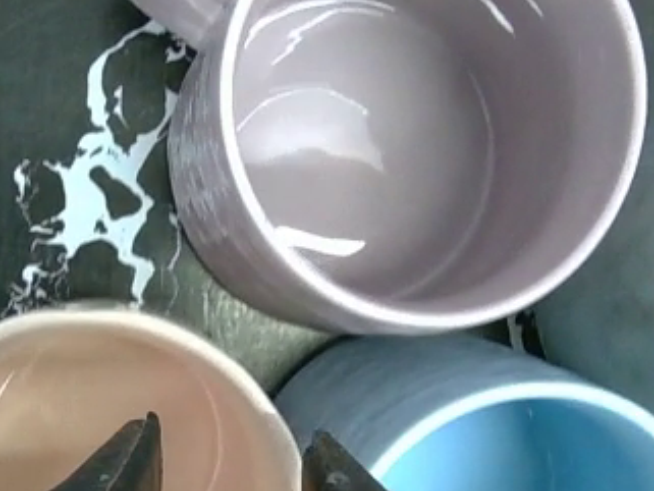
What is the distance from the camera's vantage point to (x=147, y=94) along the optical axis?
23.6 centimetres

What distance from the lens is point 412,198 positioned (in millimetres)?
252

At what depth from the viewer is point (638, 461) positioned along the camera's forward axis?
187 mm

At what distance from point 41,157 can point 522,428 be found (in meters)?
0.17

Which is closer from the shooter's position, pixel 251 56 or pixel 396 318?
pixel 396 318

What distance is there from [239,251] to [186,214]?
43 mm

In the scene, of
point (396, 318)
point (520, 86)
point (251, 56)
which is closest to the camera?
point (396, 318)

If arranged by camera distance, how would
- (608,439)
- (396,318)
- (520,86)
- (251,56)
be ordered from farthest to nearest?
(251,56)
(520,86)
(608,439)
(396,318)

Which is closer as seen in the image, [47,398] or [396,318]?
[396,318]

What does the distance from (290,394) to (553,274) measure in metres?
0.09

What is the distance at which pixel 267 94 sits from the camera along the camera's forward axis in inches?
9.56

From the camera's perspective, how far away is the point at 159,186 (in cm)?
23.6

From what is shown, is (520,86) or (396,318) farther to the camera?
(520,86)

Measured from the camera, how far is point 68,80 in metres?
0.23

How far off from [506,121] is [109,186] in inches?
4.51

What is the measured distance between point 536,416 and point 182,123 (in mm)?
133

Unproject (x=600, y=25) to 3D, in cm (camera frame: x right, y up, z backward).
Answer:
(5.6, 4.5, -17.8)

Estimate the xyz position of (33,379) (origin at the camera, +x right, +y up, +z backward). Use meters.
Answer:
(-0.080, -0.036, -0.208)

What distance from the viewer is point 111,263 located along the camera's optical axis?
23.2cm

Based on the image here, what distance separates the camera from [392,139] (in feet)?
0.82

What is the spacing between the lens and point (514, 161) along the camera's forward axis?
0.23m

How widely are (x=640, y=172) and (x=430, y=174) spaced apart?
6.5cm

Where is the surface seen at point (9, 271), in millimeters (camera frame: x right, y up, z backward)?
(-93, -7, -225)
